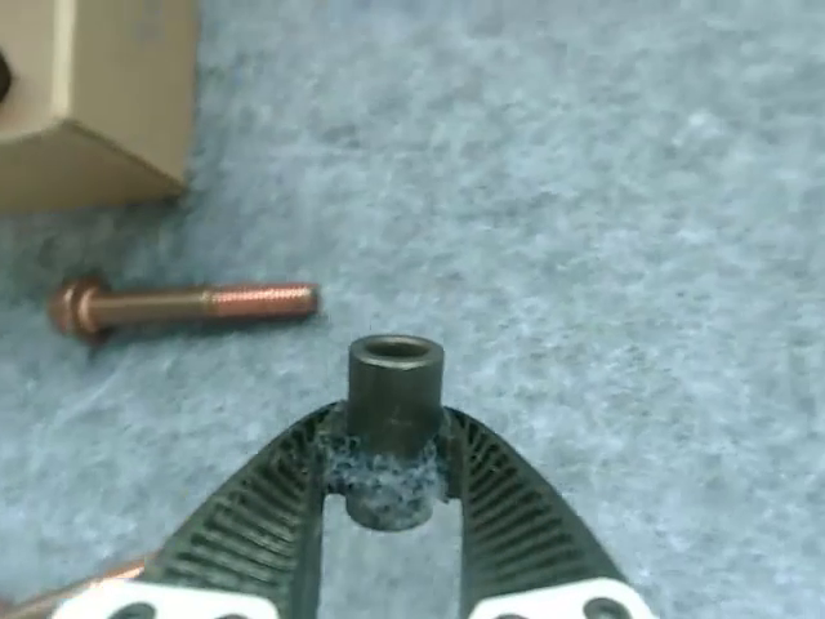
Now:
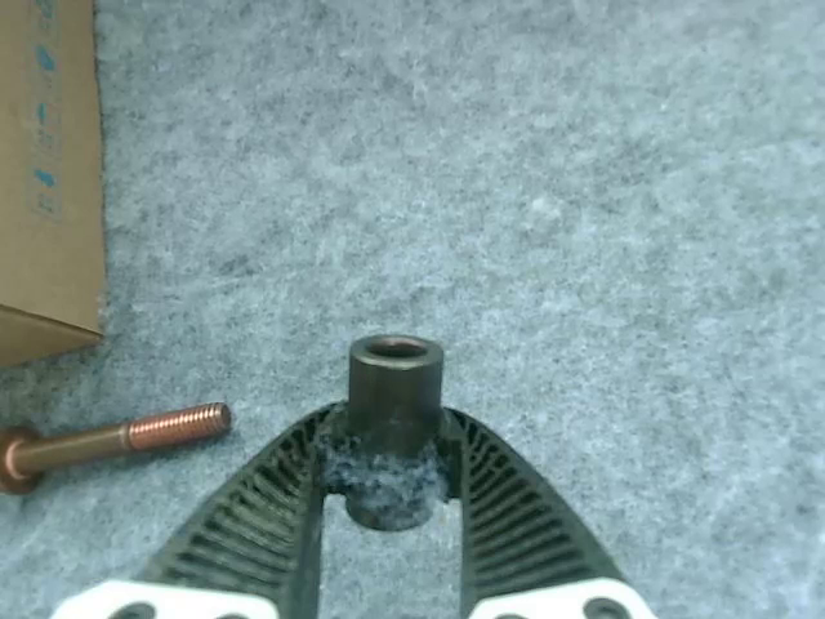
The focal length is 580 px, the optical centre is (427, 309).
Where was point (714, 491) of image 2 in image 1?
[819, 452]
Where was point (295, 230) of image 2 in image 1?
[412, 105]
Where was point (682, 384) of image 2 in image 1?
[809, 340]
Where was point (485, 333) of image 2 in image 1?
[606, 253]
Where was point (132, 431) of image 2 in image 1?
[214, 299]
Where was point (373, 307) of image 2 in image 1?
[487, 206]
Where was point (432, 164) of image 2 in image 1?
[579, 54]
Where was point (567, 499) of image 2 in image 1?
[666, 436]
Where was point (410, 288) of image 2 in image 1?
[532, 191]
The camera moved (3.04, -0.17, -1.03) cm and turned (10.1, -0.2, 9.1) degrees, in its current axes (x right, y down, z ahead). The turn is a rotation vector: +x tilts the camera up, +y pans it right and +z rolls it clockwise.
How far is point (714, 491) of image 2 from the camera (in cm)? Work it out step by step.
In image 1: (819, 452)
Lens distortion: small
Corrected for the turn = (819, 452) rotated by (-10.1, 0.2, -9.1) degrees = (869, 497)
Disparity in x = 869 − 714 = 155 px
Pixels from centre = 869 − 427 = 442 px
Depth = (focal length × move right − pixels from centre × move ahead) / disparity = (580 × 3.04 − 442 × (-1.03)) / 155 = (1763.2 − (-455.26)) / 155 = 2218.46 / 155 = 14.3 cm
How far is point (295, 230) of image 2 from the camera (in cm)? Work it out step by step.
In image 1: (412, 105)
Lens distortion: small
Corrected for the turn = (412, 105) rotated by (-10.1, 0.2, -9.1) degrees = (392, 218)
Disparity in x = 392 − 295 = 97 px
Pixels from centre = 392 − 427 = -35 px
Depth = (focal length × move right − pixels from centre × move ahead) / disparity = (580 × 3.04 − (-35) × (-1.03)) / 97 = (1763.2 − 36.05) / 97 = 1727.15 / 97 = 17.8 cm
